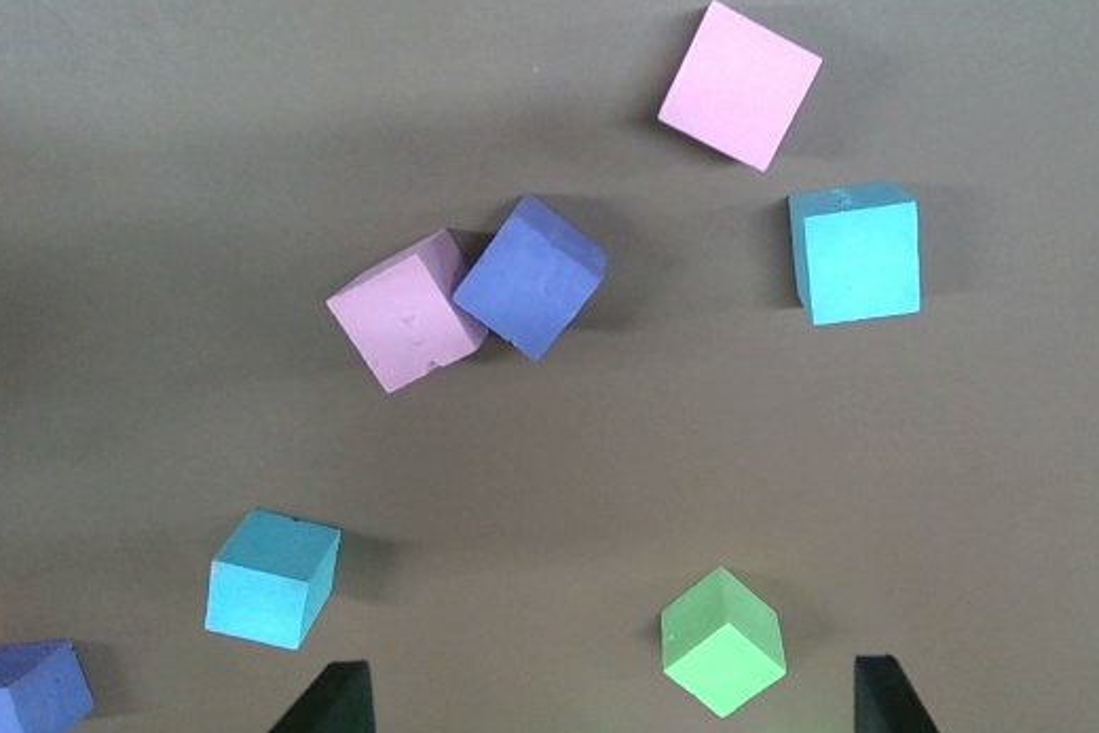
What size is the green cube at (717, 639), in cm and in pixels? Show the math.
True span ≈ 8.2 cm
Opposite edges: (678, 600), (765, 687)
Span in the image = √((765 - 678)² + (687 - 600)²) = 123 px
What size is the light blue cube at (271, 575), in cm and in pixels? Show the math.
True span ≈ 8.2 cm
Opposite edges: (256, 641), (285, 516)
Span in the image = √((285 - 256)² + (641 - 516)²) = 128 px
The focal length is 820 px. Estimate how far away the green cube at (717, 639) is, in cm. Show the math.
Depth = focal length × true span / span in the image = 820 × 8.2 / 123 = 54.7 cm
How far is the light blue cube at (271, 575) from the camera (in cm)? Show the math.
Depth = focal length × true span / span in the image = 820 × 8.2 / 128 = 52.5 cm
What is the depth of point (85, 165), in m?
0.468
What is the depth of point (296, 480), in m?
0.552
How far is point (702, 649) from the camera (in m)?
0.536
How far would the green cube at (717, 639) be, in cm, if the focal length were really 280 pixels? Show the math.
Depth = focal length × true span / span in the image = 280 × 8.2 / 123 = 18.7 cm
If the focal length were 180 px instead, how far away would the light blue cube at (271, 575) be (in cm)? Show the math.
Depth = focal length × true span / span in the image = 180 × 8.2 / 128 = 11.5 cm
